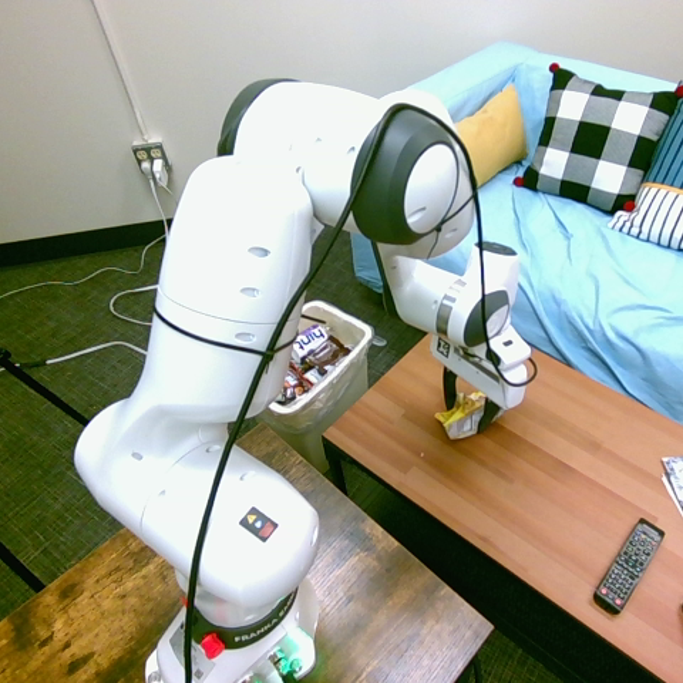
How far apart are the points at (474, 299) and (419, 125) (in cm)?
39.4
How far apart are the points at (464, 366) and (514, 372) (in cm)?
10.9
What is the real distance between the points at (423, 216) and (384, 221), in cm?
2.9
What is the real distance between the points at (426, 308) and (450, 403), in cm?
29.9
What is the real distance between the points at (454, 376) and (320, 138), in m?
0.651
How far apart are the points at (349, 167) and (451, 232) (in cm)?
20.5
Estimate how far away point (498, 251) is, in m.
0.820
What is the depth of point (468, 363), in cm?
95.2
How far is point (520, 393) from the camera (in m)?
0.902
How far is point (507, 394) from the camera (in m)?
0.891
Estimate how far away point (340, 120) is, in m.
0.414
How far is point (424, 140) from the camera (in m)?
0.394
